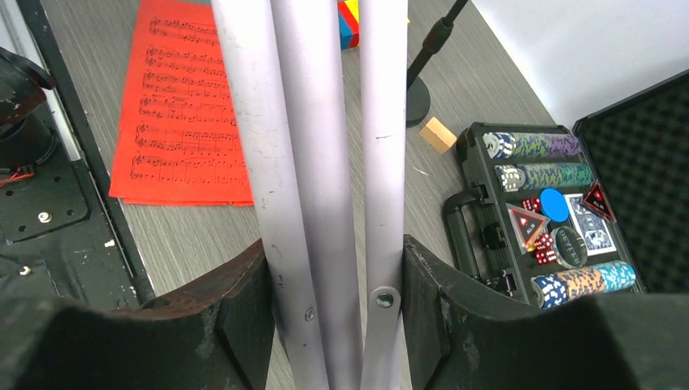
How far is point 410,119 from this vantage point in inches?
20.66

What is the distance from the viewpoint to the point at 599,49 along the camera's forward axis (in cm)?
57.1

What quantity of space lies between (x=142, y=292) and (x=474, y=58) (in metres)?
0.638

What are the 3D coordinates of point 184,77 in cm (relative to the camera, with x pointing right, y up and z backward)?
(-21.1, 15.4, -45.3)

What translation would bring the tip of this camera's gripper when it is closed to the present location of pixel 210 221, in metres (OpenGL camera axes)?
(-0.153, -0.012, -0.254)

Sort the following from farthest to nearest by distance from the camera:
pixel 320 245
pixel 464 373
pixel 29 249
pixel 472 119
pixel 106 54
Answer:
pixel 472 119, pixel 106 54, pixel 29 249, pixel 320 245, pixel 464 373

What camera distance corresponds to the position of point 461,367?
6.3cm

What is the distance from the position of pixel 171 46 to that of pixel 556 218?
0.571 metres

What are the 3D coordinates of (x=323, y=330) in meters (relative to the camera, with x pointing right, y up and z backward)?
(-0.009, -0.051, -0.133)

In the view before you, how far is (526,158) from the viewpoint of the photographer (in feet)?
1.678

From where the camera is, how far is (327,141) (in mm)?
109

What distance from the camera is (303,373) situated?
12.5 centimetres

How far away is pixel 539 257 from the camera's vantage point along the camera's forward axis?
18.26 inches

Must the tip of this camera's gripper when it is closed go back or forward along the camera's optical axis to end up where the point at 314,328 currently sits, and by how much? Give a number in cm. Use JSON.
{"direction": "back", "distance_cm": 2.9}

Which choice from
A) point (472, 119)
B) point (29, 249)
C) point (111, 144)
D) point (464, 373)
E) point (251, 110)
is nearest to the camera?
point (464, 373)

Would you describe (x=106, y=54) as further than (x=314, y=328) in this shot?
Yes

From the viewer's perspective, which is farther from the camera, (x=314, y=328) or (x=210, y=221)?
(x=210, y=221)

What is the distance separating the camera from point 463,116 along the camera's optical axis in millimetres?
584

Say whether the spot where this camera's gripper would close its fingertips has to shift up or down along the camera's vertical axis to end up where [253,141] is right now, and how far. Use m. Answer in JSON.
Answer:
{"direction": "up", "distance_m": 0.032}

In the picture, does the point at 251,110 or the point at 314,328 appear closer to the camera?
the point at 251,110

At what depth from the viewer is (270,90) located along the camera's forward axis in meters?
0.093

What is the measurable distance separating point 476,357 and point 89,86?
1.672ft

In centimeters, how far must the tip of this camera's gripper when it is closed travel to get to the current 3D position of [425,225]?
35.9

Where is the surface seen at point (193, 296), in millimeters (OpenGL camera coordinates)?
(-33, -22, -76)

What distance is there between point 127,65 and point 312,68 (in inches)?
17.37

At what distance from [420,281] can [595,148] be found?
61.4 centimetres

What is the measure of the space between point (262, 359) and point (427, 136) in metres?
0.476
